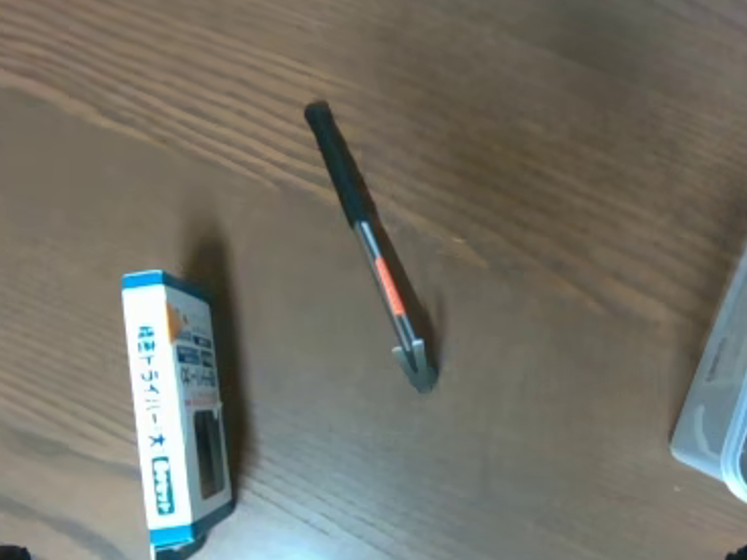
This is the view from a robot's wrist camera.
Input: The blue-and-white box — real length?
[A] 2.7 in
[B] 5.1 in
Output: [B]
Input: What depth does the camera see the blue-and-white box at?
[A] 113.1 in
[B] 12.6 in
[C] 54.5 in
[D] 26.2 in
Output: [B]
